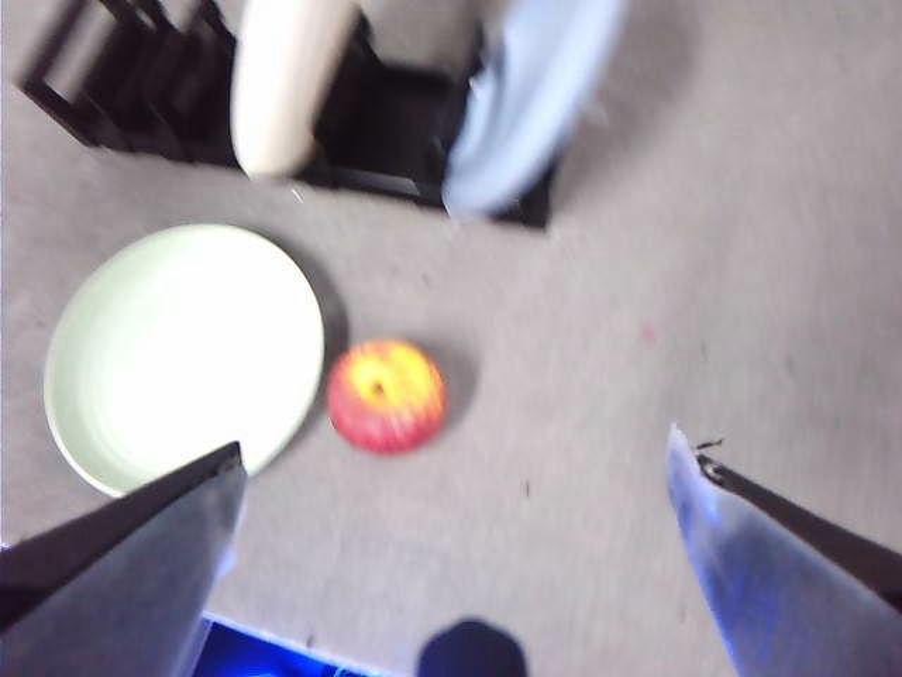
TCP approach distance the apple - 22.3 cm
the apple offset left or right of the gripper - 4.3 cm left
